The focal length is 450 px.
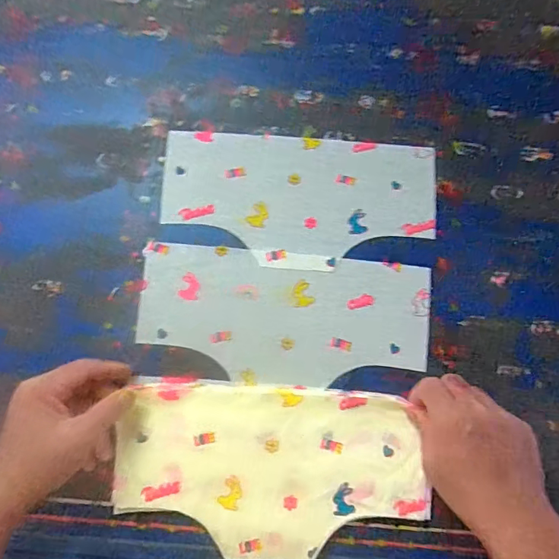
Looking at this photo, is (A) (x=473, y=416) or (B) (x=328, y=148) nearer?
(A) (x=473, y=416)

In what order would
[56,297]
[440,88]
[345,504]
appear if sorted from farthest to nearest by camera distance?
[440,88]
[56,297]
[345,504]

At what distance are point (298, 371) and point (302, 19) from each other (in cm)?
42.8

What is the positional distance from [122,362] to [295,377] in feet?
0.586

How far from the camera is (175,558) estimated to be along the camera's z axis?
1.577 feet

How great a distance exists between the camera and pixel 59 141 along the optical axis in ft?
1.721

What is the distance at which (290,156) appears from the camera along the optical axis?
52.2 centimetres

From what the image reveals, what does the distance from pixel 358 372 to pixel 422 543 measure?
176mm

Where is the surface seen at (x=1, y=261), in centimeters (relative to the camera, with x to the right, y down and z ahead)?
(-30.2, -1.9, 49.2)

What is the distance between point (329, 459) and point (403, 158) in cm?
34.1

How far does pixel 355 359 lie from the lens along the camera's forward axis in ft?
1.561

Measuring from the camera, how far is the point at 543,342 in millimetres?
485

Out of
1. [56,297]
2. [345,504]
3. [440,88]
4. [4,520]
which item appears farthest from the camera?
[440,88]

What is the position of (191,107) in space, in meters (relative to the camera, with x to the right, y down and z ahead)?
(-0.103, -0.203, 0.535)

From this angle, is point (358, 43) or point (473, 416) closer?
point (473, 416)

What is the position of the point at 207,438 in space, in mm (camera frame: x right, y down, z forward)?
(-71, 156, 446)

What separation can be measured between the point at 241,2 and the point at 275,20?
4.9cm

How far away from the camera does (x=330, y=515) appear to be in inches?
17.01

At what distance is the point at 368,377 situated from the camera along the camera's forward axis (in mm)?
474

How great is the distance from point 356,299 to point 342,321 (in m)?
0.029

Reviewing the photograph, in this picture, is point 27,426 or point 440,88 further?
point 440,88

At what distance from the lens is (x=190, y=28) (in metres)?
0.558

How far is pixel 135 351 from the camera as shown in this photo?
18.49 inches
